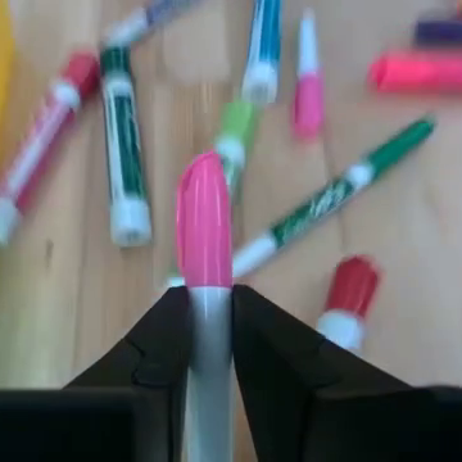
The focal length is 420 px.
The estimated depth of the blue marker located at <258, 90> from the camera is 22 cm.
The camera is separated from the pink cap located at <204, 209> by 10 cm.
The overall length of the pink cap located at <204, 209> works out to 3 cm.
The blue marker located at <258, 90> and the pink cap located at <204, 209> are 15 cm apart.
